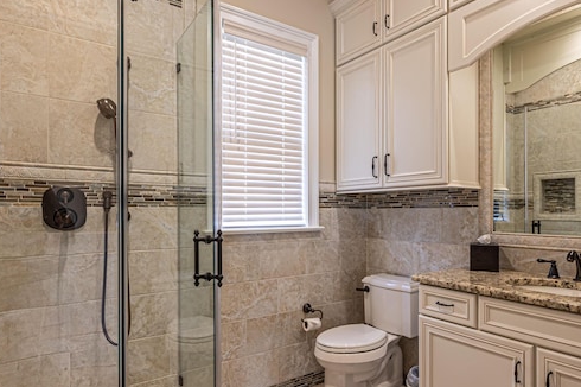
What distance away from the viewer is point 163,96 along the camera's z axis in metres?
2.08

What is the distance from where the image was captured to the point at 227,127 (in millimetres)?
2449

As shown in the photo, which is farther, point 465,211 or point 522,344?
point 465,211

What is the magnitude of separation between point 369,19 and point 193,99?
4.40ft

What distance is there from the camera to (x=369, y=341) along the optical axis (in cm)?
222

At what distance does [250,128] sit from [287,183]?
17.8 inches

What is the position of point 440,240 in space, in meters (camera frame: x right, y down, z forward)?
(0.98, 0.31, 2.44)

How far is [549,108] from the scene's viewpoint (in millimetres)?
2031

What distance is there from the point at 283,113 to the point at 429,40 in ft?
3.35

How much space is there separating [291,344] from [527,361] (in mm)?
1485

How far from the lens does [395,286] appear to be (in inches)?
95.0

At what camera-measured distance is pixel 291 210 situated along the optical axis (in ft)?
8.85

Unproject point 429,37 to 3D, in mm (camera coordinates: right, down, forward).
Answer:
(797, -887, 2188)

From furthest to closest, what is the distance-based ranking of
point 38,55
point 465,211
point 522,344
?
1. point 465,211
2. point 38,55
3. point 522,344

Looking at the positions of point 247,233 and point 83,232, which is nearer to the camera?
point 83,232

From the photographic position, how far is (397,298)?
94.5 inches

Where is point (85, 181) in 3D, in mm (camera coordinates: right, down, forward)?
(-963, -56, 1846)

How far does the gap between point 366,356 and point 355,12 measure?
227 centimetres

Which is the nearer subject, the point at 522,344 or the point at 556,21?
the point at 522,344

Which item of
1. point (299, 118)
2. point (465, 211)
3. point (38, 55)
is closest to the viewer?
point (38, 55)

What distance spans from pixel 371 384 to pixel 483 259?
1056 millimetres

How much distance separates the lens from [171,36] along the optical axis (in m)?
2.13

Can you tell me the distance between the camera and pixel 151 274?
202 cm
